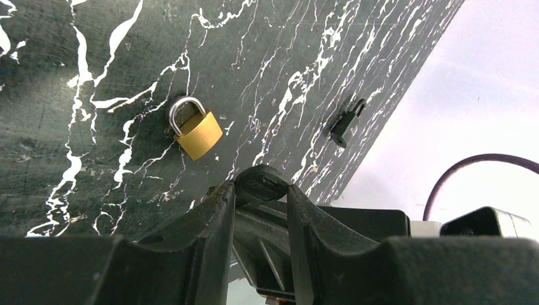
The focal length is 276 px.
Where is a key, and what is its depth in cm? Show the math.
Position in the image: (261, 180)
Edge pixels: (235, 183), (287, 183)
Span in the image = 287 - 235 = 52 px
Physical span ≈ 2.8 cm
Depth = focal length * physical span / span in the image = 276 * 2.8 / 52 = 14.9 cm
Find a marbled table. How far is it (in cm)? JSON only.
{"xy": [76, 57], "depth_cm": 14.6}
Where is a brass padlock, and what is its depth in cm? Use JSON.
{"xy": [198, 131], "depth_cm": 22.4}
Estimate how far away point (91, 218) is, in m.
0.208
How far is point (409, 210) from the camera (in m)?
0.725
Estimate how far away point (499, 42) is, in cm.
65.8
